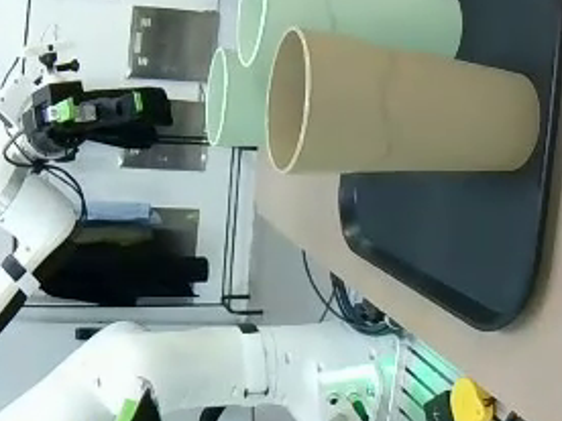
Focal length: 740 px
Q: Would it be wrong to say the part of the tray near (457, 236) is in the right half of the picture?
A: No
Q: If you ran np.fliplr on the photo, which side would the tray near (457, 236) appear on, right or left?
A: Left
